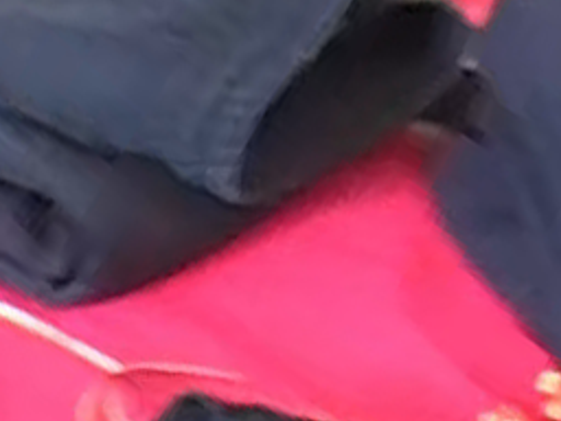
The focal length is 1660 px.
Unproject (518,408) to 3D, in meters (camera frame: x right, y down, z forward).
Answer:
(0.090, 0.076, 0.642)

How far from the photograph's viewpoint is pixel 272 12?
0.71 meters

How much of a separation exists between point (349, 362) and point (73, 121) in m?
0.15

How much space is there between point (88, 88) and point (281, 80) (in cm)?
7.9

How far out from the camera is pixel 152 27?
693 millimetres

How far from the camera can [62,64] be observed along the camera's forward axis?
26.96 inches

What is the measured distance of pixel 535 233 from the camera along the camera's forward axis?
0.69 meters

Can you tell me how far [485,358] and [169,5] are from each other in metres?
0.20

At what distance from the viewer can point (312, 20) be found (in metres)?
0.70

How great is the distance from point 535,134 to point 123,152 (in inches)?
6.79

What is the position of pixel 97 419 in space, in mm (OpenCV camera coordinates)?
(-64, 74, 578)

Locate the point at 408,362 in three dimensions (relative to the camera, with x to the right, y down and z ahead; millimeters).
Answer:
(50, 60, 655)

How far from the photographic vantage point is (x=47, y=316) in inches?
24.97

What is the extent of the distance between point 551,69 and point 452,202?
0.239 ft

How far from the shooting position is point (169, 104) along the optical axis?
0.67m

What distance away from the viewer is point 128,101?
672mm

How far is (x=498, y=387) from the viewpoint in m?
0.66
